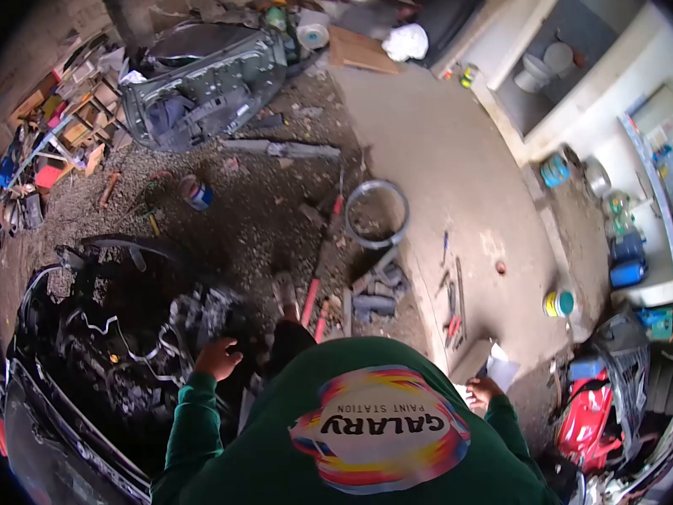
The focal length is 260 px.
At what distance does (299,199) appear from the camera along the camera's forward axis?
155.6 cm

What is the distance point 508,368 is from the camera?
3.595 feet

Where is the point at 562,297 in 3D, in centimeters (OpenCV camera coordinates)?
(148.6, 29.5, 119.6)

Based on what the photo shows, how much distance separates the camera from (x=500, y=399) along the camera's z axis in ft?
1.530

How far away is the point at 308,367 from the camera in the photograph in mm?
337

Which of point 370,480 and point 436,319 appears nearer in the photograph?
point 370,480

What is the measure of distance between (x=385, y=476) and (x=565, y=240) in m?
2.088

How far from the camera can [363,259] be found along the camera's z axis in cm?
148.6

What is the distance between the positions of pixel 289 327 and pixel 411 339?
743mm

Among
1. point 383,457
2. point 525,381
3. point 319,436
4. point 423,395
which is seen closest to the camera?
point 383,457

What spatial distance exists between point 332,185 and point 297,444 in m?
1.537

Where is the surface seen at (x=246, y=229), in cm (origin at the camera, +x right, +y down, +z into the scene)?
(-54.3, -13.8, 149.7)

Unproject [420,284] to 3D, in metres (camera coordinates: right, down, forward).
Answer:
(0.471, 0.180, 1.395)

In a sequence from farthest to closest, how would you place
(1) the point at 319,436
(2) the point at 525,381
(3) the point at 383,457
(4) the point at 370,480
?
(2) the point at 525,381, (1) the point at 319,436, (3) the point at 383,457, (4) the point at 370,480

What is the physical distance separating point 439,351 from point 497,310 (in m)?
0.477

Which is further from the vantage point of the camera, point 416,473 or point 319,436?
point 319,436

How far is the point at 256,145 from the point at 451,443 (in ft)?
6.212

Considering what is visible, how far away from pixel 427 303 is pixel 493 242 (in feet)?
2.099

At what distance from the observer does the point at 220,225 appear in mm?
1521

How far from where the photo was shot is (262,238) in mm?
1501

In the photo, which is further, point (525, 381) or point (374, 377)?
point (525, 381)

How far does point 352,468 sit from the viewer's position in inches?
6.22

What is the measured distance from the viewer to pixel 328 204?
5.098 ft
